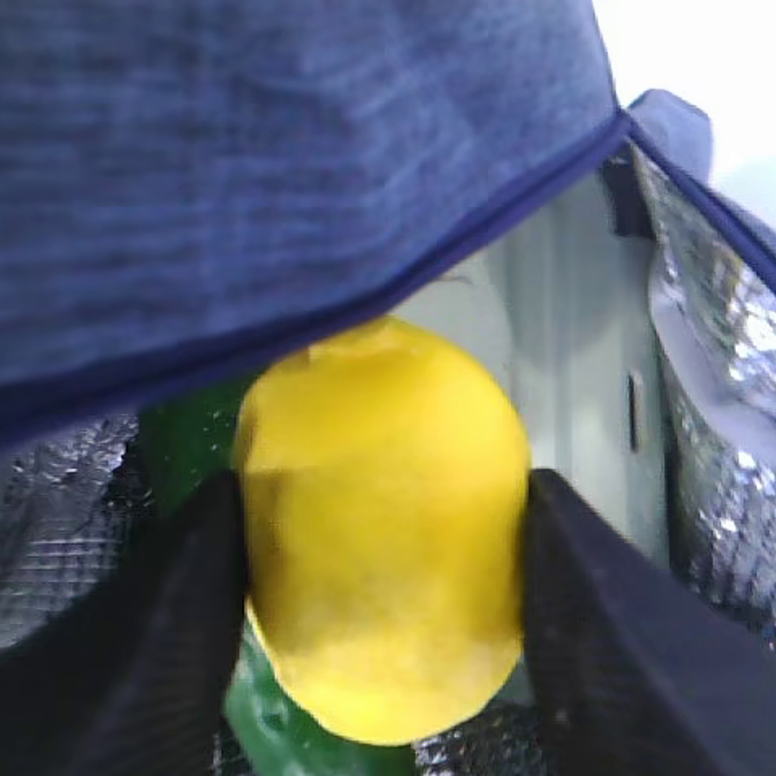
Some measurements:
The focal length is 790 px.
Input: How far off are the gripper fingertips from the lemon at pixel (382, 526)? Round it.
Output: About 2 centimetres from the lemon at pixel (382, 526).
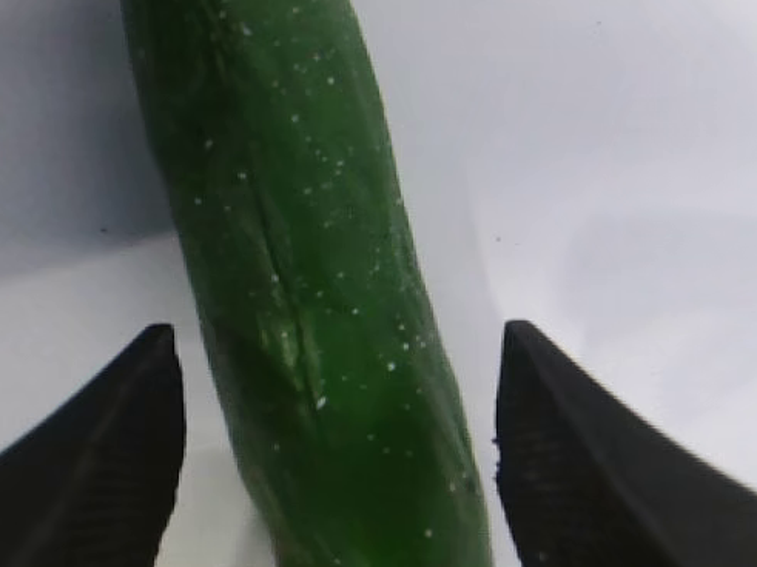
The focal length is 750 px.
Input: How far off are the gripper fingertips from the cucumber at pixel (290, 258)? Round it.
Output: About 2 centimetres from the cucumber at pixel (290, 258).
